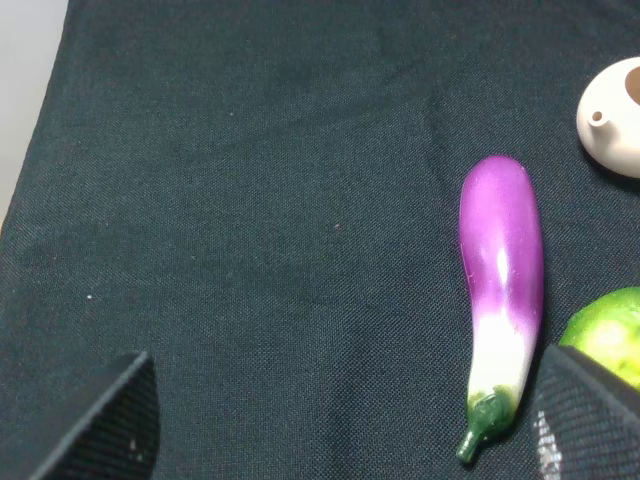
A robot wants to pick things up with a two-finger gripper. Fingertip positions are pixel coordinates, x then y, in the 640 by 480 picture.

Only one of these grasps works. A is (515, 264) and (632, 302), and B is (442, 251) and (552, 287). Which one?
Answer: B

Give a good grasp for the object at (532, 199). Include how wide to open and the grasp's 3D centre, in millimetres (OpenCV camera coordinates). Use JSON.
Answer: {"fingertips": [[446, 293], [555, 303]], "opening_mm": 66, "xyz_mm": [112, 38, 378]}

